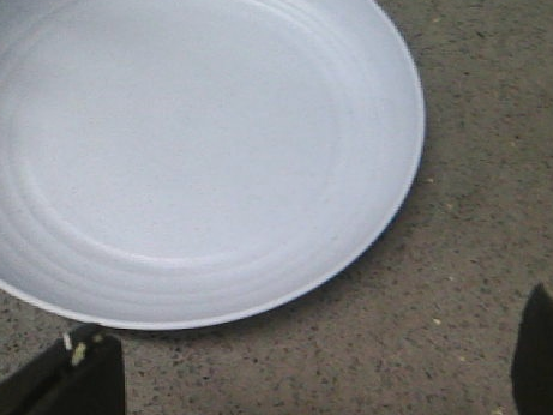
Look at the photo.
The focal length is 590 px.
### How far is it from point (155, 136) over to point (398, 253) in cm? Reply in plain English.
Around 13.1 cm.

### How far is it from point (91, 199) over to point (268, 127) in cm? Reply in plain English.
Around 9.2 cm.

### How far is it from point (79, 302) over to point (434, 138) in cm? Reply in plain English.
Around 19.1 cm.

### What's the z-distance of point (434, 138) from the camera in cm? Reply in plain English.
That's 30.8 cm.

